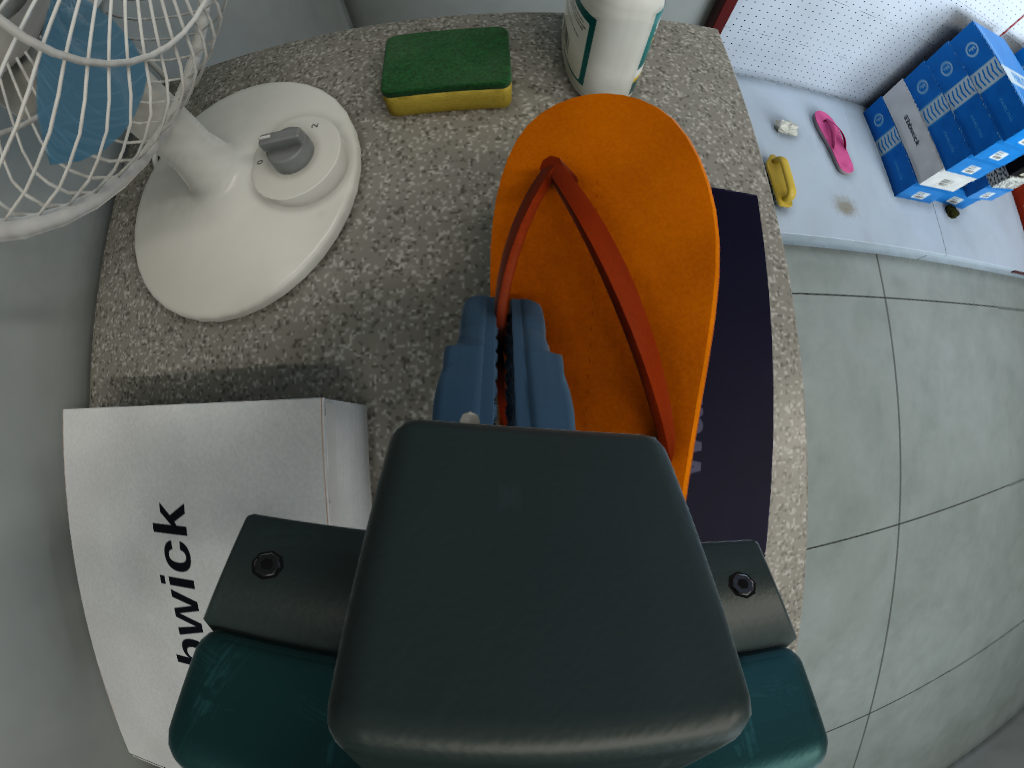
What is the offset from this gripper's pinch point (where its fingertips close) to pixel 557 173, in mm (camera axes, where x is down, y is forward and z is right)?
(-49, -16, 19)

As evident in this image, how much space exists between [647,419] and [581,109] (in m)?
0.130

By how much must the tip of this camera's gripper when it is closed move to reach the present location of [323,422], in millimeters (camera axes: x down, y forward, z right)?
(42, 47, -87)

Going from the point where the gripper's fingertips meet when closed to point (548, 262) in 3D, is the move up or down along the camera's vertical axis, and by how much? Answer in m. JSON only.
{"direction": "up", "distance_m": 0.023}

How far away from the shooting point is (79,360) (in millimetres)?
282

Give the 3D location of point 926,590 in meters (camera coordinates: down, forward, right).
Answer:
(0.744, 1.115, 1.494)

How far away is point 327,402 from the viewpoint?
0.220 metres

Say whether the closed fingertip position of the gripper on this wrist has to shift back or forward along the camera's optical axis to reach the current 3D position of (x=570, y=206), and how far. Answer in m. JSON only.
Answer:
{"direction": "back", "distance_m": 0.026}

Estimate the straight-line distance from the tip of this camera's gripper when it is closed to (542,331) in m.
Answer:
0.027

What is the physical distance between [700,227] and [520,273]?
7.1 centimetres

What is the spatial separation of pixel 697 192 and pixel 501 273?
78mm

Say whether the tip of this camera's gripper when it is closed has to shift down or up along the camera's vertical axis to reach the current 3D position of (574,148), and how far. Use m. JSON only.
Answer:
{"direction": "up", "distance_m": 0.073}

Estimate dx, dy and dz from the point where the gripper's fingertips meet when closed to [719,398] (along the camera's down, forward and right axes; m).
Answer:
(0.031, 0.054, 0.108)

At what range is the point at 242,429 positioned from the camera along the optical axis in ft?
0.698

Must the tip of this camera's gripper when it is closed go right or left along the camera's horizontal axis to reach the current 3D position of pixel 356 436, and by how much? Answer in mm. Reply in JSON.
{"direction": "left", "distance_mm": 89}

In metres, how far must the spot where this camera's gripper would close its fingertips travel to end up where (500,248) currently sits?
0.036

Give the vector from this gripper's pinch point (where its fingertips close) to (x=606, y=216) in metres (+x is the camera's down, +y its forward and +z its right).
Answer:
(-0.039, 0.000, 0.039)

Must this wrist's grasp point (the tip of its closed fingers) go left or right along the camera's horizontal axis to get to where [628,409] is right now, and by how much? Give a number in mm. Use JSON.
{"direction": "right", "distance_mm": 44}

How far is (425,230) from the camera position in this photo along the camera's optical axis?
30.5 cm

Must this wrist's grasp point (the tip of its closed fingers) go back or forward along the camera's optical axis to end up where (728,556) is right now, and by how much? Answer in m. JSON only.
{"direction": "back", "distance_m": 0.103}
